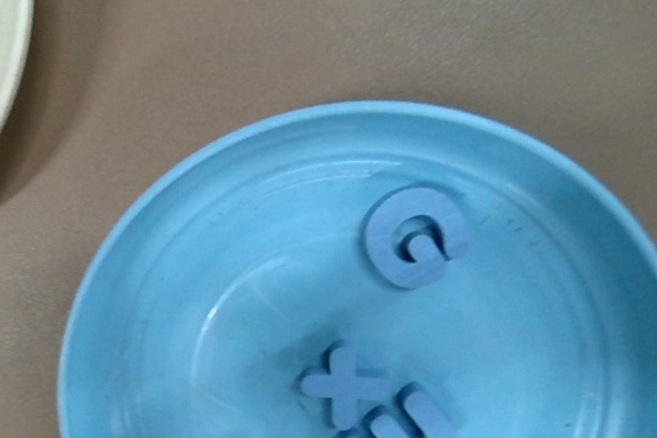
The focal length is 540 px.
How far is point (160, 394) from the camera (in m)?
0.194
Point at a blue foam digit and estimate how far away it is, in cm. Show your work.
Position in the image: (413, 265)
Edge pixels: (379, 270), (450, 199)
Apparent size = √((450 - 379)² + (270 - 199)²) = 100 px
True size ≈ 3.2 cm
Distance = focal length · true size / apparent size = 540 · 3.2 / 100 = 17.3 cm
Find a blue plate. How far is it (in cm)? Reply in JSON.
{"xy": [549, 344], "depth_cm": 17.9}
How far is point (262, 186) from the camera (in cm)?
17.4
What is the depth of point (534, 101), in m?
0.171
